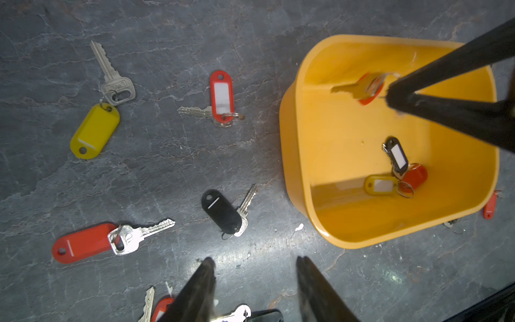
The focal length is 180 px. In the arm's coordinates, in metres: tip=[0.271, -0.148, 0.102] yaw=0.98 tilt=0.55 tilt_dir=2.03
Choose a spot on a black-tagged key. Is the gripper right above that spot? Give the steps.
Black-tagged key: at (397, 156)
Where the gripper would land: (229, 215)
Gap right in the picture: about 0.220 m
Gap up in the picture: about 0.057 m
Picture right, in the arm's axes = (cos(yaw), sin(yaw)) = (cos(0.98), sin(0.98)) = (0.557, 0.830)
Picture up, in the arm's axes = (-sin(yaw), cos(yaw)) = (-0.830, 0.557)
Move = gap right * picture right + gap up * picture up = 0.220 * (0.557, 0.830) + 0.057 * (-0.830, 0.557) = (0.075, 0.214) m
New position = tip + move = (0.271, -0.148) + (0.075, 0.214) = (0.346, 0.066) m
Length of the move = sqrt(0.075^2 + 0.214^2) = 0.227 m
Lined up (within 0.02 m)? 0.227 >= 0.02, so no
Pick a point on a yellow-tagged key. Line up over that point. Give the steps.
Yellow-tagged key: at (380, 184)
Where the gripper would land: (229, 215)
Gap right in the picture: about 0.193 m
Gap up in the picture: about 0.023 m
Picture right, in the arm's axes = (cos(yaw), sin(yaw)) = (cos(0.98), sin(0.98)) = (0.557, 0.830)
Picture up, in the arm's axes = (-sin(yaw), cos(yaw)) = (-0.830, 0.557)
Move = gap right * picture right + gap up * picture up = 0.193 * (0.557, 0.830) + 0.023 * (-0.830, 0.557) = (0.088, 0.173) m
New position = tip + move = (0.271, -0.148) + (0.088, 0.173) = (0.359, 0.025) m
Length of the move = sqrt(0.088^2 + 0.173^2) = 0.194 m
Lined up to begin with (within 0.02 m)? 0.194 >= 0.02, so no
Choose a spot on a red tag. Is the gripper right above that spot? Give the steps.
Red tag: at (415, 176)
Where the gripper would land: (229, 215)
Gap right in the picture: about 0.253 m
Gap up in the picture: about 0.032 m
Picture right, in the arm's axes = (cos(yaw), sin(yaw)) = (cos(0.98), sin(0.98)) = (0.557, 0.830)
Picture up, in the arm's axes = (-sin(yaw), cos(yaw)) = (-0.830, 0.557)
Move = gap right * picture right + gap up * picture up = 0.253 * (0.557, 0.830) + 0.032 * (-0.830, 0.557) = (0.114, 0.228) m
New position = tip + move = (0.271, -0.148) + (0.114, 0.228) = (0.385, 0.080) m
Length of the move = sqrt(0.114^2 + 0.228^2) = 0.255 m
Lined up (within 0.02 m)? 0.255 >= 0.02, so no
